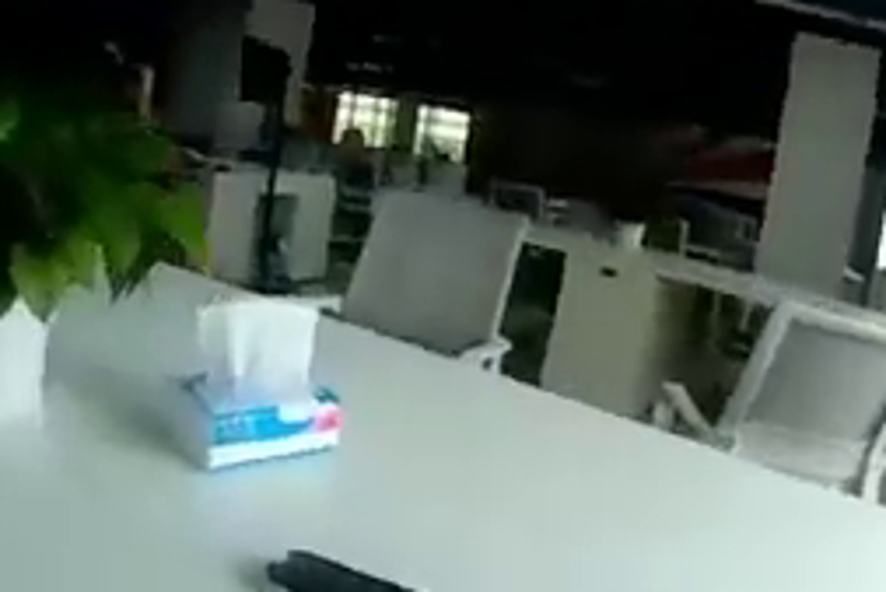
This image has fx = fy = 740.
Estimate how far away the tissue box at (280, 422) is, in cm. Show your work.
Real size ≈ 14.8 cm
Opposite edges: (180, 422), (341, 422)
Size in the image = 341 − 180 = 161 px
Distance from the camera = focal length × real size / size in the image = 740 × 14.8 / 161 = 68.0 cm
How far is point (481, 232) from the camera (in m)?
2.022
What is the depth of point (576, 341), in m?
3.134
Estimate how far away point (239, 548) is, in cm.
51.3
